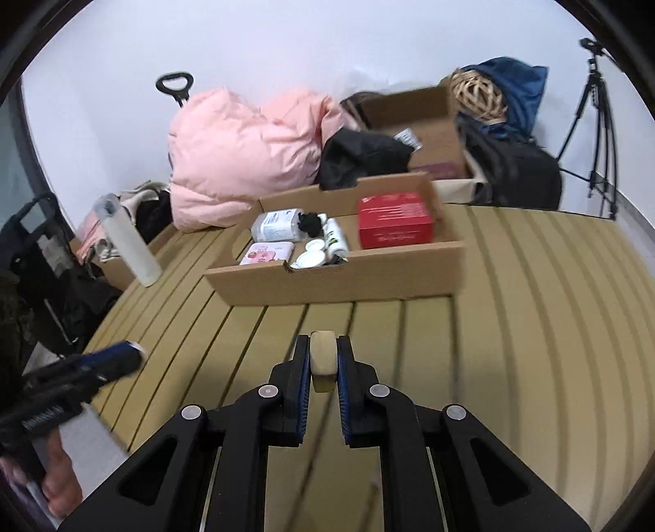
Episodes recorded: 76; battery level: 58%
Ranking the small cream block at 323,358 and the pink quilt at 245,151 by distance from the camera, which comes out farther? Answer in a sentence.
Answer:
Of the pair the small cream block at 323,358 and the pink quilt at 245,151, the one farther out is the pink quilt.
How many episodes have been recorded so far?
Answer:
So far, 76 episodes have been recorded.
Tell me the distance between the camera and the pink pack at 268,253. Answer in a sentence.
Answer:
From the viewpoint of this photo, the pink pack at 268,253 is 381 mm away.
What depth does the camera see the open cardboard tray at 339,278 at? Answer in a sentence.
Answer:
The estimated depth of the open cardboard tray at 339,278 from the camera is 266 mm.
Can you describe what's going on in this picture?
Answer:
A black gripper holds a small pale block above a striped wooden table, with a cardboard box of bottles and packages and a pile of belongings behind it.
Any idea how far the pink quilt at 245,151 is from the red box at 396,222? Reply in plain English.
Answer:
Straight-line distance, the pink quilt at 245,151 to the red box at 396,222: 318 mm.
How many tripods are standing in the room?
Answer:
There is one tripod.
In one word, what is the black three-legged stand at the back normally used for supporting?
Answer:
Cameras
